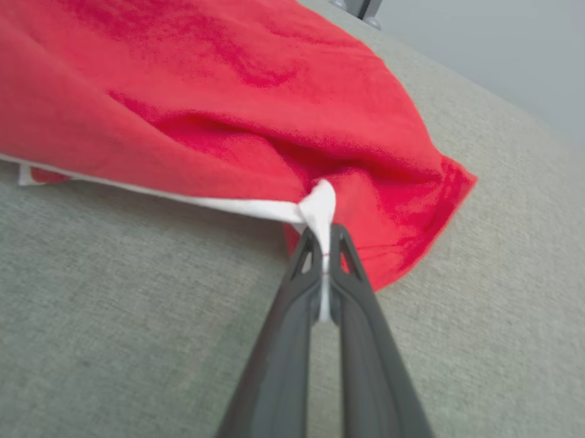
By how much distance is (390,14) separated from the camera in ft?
1.691

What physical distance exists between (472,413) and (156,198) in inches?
6.88

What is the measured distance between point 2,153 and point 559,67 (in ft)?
2.248

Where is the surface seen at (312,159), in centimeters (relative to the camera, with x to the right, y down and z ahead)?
(1.0, -2.8, 14.4)

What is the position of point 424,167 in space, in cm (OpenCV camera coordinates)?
(6.2, -2.4, 13.8)

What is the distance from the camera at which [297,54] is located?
15.3 cm

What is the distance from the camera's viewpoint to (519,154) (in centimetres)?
23.8

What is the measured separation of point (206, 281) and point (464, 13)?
583 millimetres

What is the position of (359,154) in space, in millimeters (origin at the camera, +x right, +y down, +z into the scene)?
(31, -30, 137)

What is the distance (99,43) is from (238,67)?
63 mm

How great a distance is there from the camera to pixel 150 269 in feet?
0.431

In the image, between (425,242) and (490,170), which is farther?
(490,170)

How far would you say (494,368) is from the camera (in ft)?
0.467

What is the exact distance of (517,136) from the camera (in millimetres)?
253

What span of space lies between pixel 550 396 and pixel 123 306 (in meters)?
0.209

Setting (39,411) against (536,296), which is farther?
(536,296)

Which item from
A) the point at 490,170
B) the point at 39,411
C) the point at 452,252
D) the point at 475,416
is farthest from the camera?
the point at 490,170

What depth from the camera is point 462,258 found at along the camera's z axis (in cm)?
16.7

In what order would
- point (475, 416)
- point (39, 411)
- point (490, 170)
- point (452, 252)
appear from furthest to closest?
1. point (490, 170)
2. point (452, 252)
3. point (475, 416)
4. point (39, 411)

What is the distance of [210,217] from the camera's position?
5.72 inches

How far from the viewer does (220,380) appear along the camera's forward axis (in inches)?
4.71

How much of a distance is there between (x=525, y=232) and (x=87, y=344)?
9.66 inches
